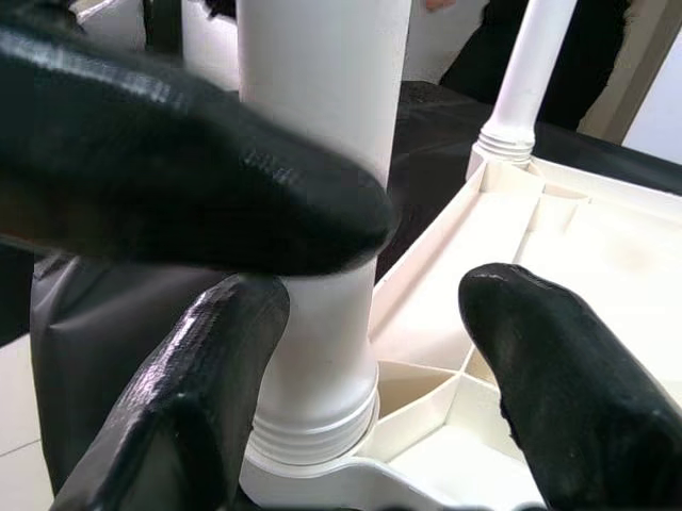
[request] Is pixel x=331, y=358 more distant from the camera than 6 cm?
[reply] yep
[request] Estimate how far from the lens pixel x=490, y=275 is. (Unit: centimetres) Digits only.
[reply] 9.2
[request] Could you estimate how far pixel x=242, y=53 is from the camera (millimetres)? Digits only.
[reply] 89
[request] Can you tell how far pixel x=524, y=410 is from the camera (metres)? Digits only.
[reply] 0.075
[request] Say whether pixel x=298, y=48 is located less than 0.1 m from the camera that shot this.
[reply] yep
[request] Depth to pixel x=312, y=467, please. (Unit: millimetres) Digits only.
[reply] 124
